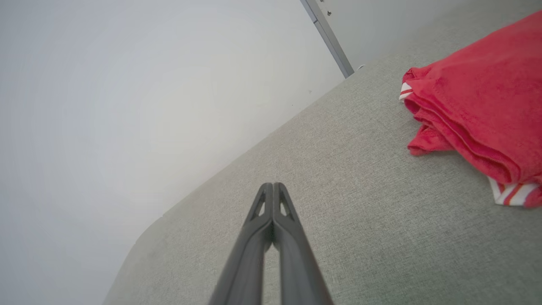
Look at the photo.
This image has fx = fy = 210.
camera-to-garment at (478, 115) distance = 151 mm
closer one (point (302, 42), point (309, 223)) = point (309, 223)
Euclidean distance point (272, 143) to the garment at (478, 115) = 302 mm
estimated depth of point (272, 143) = 410 mm
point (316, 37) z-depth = 537 mm
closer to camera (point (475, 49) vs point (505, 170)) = point (505, 170)
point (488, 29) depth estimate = 243 mm
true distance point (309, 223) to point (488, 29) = 327 mm
